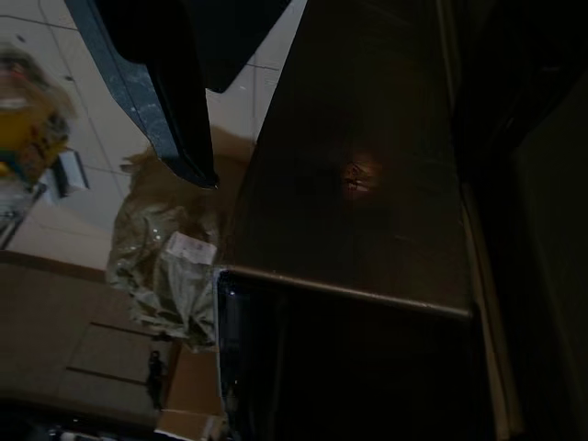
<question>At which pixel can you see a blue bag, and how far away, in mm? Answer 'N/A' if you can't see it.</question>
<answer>N/A</answer>
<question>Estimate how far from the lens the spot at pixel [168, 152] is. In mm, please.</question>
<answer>81</answer>
